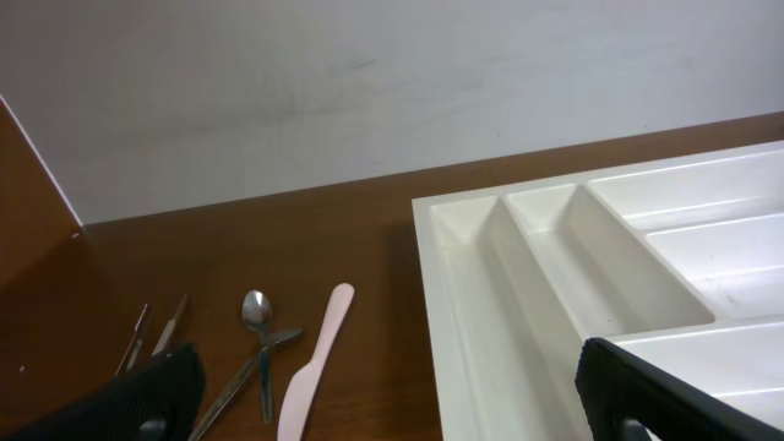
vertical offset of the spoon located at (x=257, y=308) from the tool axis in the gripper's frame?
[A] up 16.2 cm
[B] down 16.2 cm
B
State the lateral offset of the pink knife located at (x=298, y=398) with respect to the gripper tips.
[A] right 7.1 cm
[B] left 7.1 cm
B
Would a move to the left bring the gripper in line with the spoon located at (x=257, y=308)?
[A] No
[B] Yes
B
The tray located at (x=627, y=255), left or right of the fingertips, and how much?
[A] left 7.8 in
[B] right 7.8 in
B
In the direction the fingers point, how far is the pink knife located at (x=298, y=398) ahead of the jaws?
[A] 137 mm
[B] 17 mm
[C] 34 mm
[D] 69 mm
A
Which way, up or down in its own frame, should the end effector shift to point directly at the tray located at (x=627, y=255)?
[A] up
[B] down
B
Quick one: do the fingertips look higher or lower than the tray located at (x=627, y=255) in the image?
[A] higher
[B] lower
B
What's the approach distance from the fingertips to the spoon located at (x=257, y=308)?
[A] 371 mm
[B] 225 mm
B
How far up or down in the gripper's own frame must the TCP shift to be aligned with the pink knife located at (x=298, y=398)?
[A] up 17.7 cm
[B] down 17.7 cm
B
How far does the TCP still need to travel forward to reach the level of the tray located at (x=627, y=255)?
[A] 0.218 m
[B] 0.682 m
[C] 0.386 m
A
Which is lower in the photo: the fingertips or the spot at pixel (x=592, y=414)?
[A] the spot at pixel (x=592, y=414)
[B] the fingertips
A
